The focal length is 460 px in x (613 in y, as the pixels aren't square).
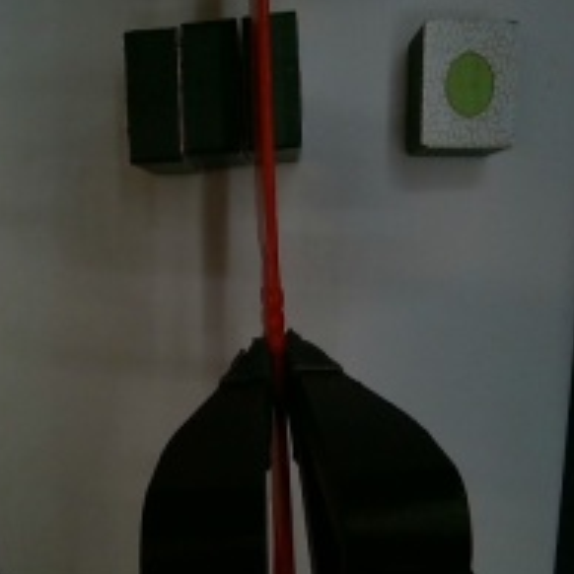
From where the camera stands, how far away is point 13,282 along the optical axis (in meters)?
0.21

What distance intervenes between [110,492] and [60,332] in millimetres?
64

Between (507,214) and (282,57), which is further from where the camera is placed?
(507,214)

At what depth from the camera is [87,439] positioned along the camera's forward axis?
0.22m

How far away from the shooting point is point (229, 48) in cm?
16.7

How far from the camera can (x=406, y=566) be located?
2.80 inches

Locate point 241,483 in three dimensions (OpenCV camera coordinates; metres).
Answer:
(-0.008, 0.024, 0.075)

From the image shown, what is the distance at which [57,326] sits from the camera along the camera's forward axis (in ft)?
0.70

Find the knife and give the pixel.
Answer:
(258,22)

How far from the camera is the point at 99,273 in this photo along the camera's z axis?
0.696 ft

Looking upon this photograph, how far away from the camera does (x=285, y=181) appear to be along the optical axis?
0.687 ft

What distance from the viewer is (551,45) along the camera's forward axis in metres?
0.21

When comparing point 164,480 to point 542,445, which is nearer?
point 164,480

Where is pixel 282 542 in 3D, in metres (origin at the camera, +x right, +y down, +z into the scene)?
(-0.001, 0.045, 0.106)

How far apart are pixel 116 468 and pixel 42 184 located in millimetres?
107

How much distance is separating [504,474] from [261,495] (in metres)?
0.18

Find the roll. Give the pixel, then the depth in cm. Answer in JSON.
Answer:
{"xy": [211, 87], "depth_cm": 16.7}

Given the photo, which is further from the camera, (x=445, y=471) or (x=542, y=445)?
(x=542, y=445)

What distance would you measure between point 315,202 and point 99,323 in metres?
0.11
